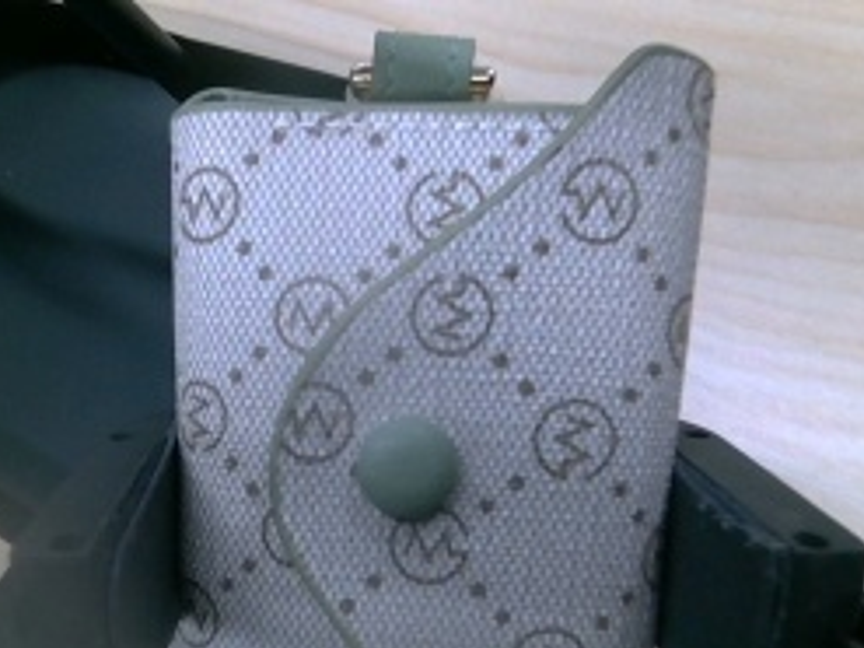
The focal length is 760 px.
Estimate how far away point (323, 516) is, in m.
0.08
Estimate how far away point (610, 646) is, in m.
0.08
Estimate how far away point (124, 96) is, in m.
0.26
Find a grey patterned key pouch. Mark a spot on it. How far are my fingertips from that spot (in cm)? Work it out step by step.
Where the fingertips would meet: at (391, 464), depth: about 11.2 cm
Grey patterned key pouch: at (438, 250), depth: about 7.6 cm
Ahead = object depth - fingertip depth = 7.6 - 11.2 = -3.6 cm
Right of the fingertips: about 0.2 cm
Down from the fingertips: about -2.3 cm
Total distance = sqrt(ahead^2 + right^2 + down^2) = sqrt((-3.6)^2 + 0.2^2 + (-2.3)^2) = 4.3 cm
